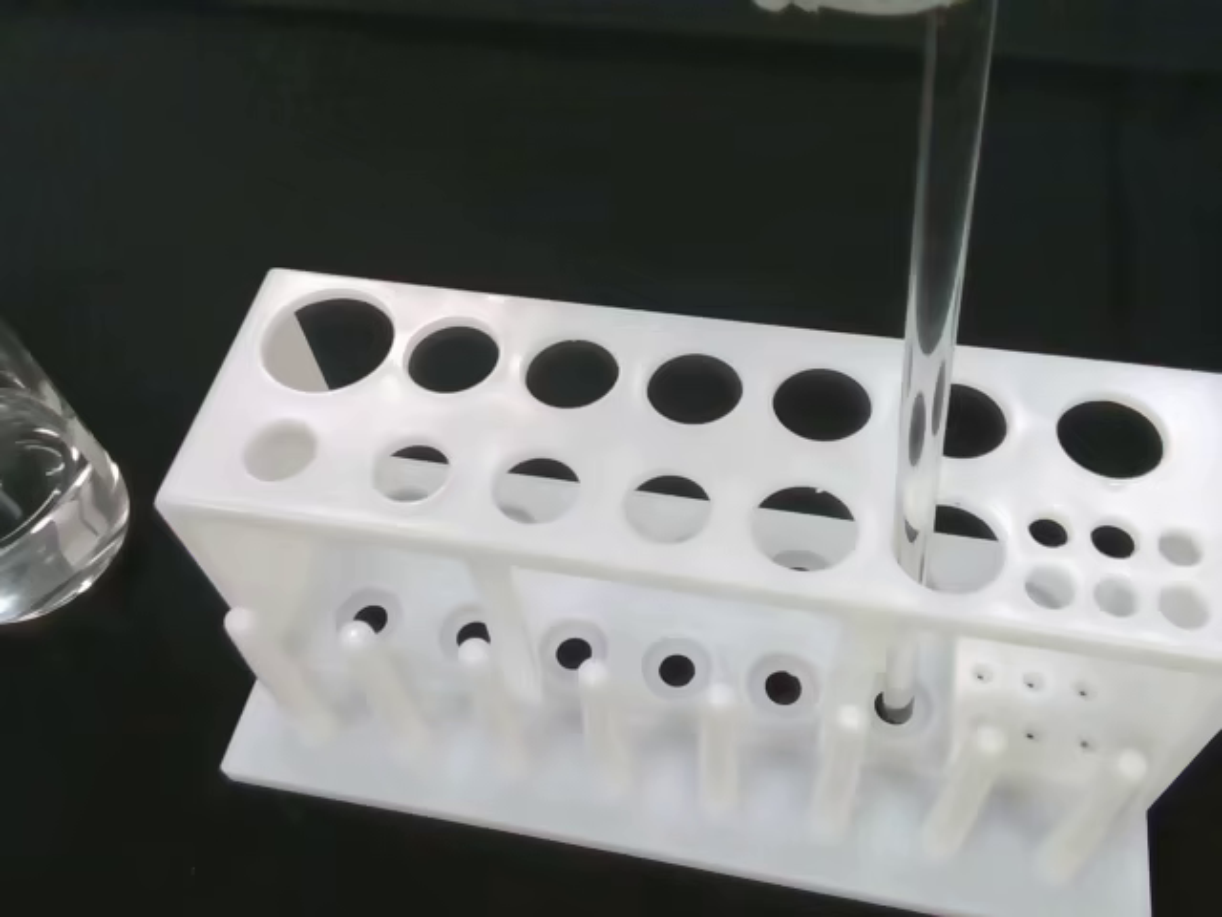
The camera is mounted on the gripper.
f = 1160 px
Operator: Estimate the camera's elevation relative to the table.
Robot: 29.5 centimeters
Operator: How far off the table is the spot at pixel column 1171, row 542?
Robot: 8.3 centimeters
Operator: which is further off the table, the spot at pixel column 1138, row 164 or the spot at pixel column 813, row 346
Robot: the spot at pixel column 813, row 346
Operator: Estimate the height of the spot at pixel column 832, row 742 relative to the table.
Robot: 5.5 centimeters
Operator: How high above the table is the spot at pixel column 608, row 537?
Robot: 8.8 centimeters
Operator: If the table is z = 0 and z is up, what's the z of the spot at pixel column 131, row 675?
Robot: 0.0 centimeters
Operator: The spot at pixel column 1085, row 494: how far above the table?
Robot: 8.7 centimeters
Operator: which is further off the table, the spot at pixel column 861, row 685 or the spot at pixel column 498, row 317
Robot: the spot at pixel column 498, row 317
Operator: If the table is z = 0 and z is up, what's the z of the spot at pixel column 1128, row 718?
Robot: 2.6 centimeters
